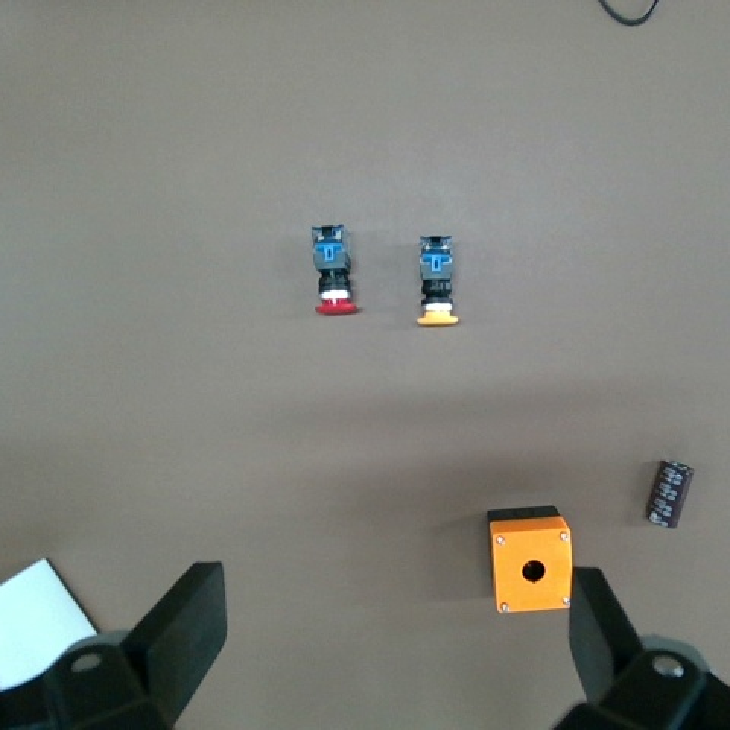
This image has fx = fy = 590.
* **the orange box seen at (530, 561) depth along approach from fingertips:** 36.7 centimeters
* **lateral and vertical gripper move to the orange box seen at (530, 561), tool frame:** 9.6 centimeters right, then 16.5 centimeters down
